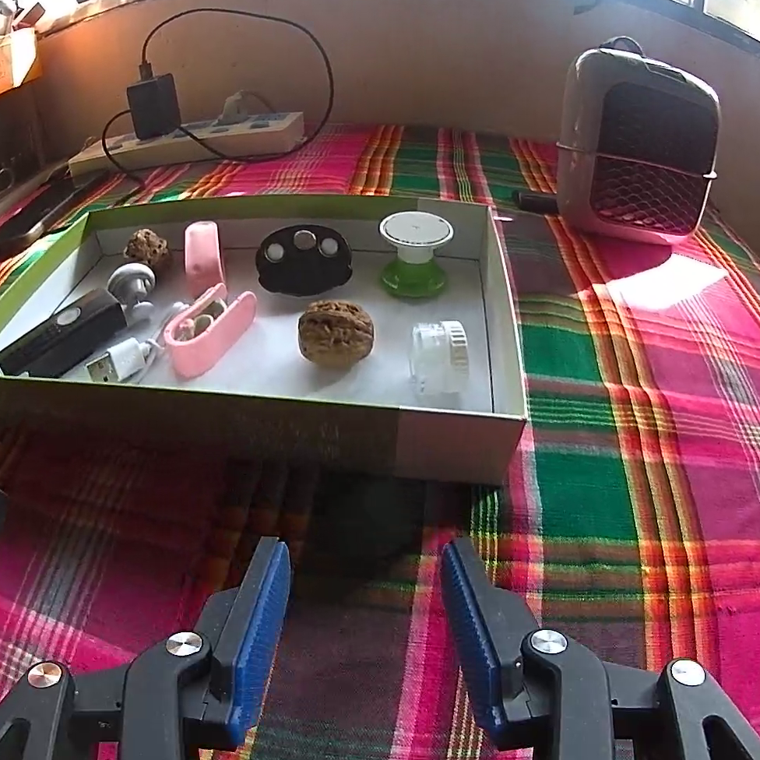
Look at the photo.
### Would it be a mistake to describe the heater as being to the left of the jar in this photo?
yes

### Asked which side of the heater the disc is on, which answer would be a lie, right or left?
right

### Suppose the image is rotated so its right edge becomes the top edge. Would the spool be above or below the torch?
above

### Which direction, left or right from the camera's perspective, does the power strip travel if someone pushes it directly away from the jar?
left

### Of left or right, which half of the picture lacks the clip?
right

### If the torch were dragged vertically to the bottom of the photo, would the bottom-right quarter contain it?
no

